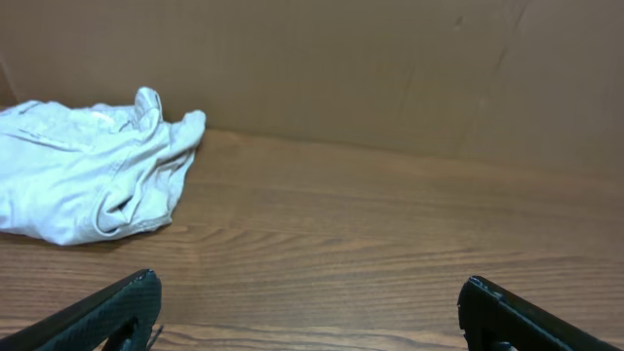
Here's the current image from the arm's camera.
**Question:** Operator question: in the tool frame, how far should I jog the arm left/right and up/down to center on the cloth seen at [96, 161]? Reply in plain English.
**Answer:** It's 25.9 cm left and 7.5 cm down.

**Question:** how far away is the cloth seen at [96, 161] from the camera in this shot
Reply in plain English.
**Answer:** Estimated at 37.2 cm.

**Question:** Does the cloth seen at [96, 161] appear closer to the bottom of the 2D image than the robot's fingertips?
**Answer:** No.

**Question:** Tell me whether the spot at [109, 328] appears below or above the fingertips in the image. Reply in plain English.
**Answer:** In the image, the spot at [109, 328] is below the fingertips.

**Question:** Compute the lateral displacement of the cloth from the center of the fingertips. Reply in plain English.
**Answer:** Should be 25.9 cm left.

